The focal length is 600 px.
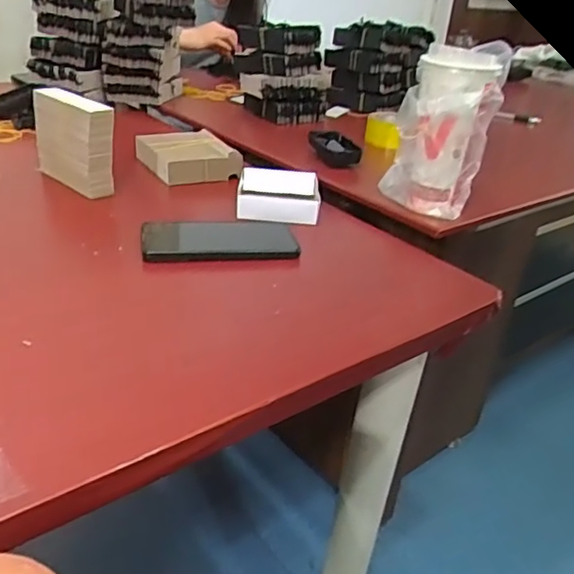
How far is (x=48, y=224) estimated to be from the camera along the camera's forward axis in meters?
0.705

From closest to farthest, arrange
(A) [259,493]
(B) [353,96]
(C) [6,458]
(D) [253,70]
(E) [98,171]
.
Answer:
(C) [6,458]
(E) [98,171]
(D) [253,70]
(B) [353,96]
(A) [259,493]

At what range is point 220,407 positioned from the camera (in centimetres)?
42.7

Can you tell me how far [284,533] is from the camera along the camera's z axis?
125.5 cm

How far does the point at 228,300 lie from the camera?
0.530 m

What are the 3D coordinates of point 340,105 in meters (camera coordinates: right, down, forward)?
(0.102, -0.345, 1.142)

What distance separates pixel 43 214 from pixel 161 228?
0.195 meters

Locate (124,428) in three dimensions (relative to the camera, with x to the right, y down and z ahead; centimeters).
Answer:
(-10.8, 9.4, 39.9)

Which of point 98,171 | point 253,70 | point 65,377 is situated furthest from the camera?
point 253,70

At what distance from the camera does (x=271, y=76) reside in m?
1.002

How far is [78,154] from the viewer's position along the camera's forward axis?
700 mm

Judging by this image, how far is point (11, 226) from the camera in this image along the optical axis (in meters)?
0.698

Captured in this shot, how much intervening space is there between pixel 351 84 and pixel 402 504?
3.079ft

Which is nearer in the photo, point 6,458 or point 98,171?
point 6,458

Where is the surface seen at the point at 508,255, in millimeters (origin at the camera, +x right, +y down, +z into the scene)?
(447, -64, 1215)

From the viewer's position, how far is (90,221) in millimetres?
701

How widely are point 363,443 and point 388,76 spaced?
2.322ft

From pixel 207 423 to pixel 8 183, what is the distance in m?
0.528

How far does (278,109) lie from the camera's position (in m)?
1.011

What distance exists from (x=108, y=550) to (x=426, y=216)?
0.887 m

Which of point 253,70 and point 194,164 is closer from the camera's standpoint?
point 194,164

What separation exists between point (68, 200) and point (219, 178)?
7.67 inches

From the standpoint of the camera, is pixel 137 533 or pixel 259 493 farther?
pixel 259 493
